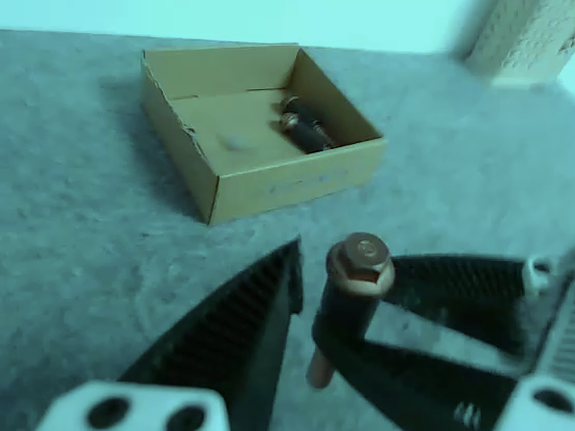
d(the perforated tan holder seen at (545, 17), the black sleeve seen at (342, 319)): 0.60 meters.
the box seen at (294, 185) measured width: 0.16 meters.
